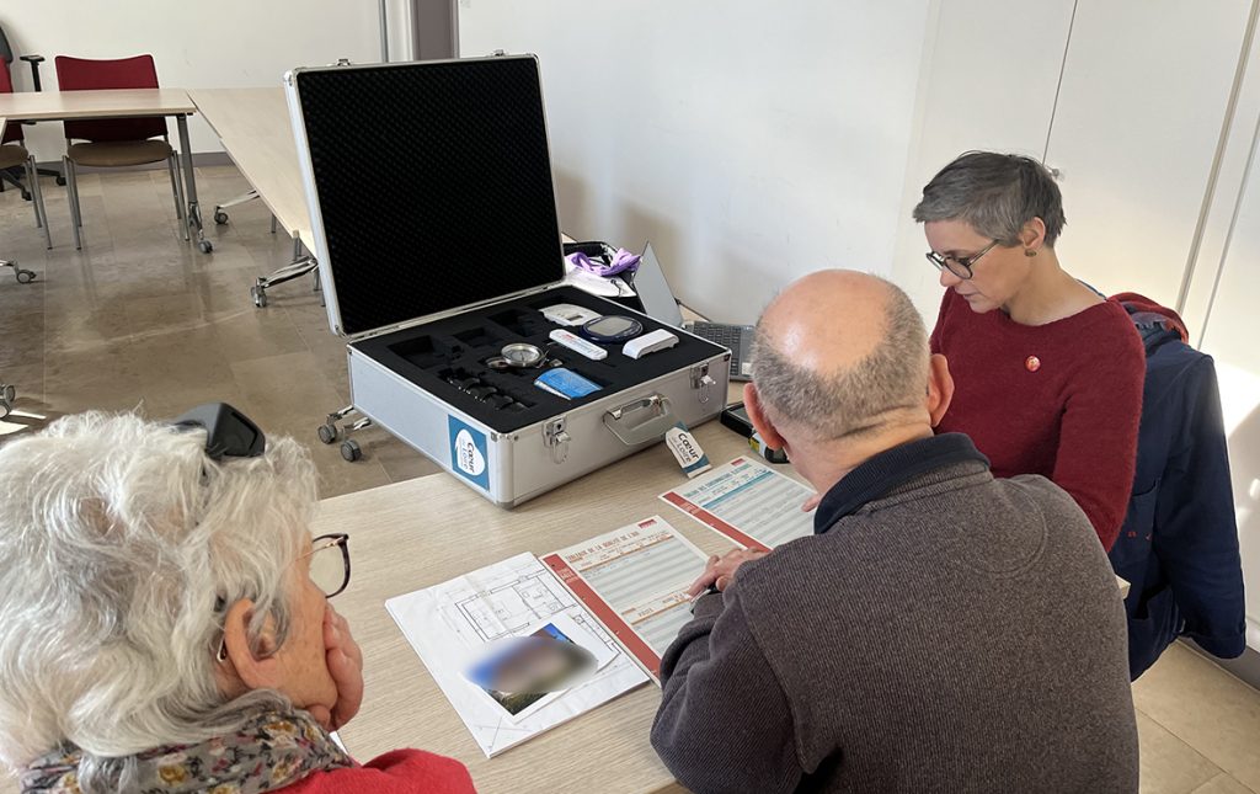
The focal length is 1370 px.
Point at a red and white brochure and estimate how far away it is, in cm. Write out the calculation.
Location: (634, 584)
Edges: (583, 541), (682, 627)
Size in pixels = sqrt((682 - 583)^2 + (627 - 541)^2) = 131 px
True size: about 19.4 cm
Distance = focal length * true size / size in pixels = 1370 * 19.4 / 131 = 202.9 cm
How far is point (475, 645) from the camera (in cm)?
189.8
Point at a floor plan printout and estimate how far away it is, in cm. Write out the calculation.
Location: (500, 619)
Edges: (390, 598), (623, 692)
Size in pixels = sqrt((623 - 390)^2 + (692 - 598)^2) = 251 px
True size: about 35.3 cm
Distance = focal length * true size / size in pixels = 1370 * 35.3 / 251 = 192.7 cm
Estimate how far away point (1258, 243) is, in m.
2.510
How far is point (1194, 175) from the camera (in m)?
2.557
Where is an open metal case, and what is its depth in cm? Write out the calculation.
Location: (470, 275)
Edges: (337, 67), (587, 472)
Size in pixels = sqrt((587 - 337)^2 + (472 - 67)^2) = 476 px
True size: about 84.9 cm
Distance = focal length * true size / size in pixels = 1370 * 84.9 / 476 = 244.4 cm
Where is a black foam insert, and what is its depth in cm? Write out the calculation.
Location: (529, 326)
Edges: (358, 352), (721, 352)
Size in pixels = 721 - 358 = 363 px
True size: about 64.9 cm
Distance = focal length * true size / size in pixels = 1370 * 64.9 / 363 = 244.9 cm
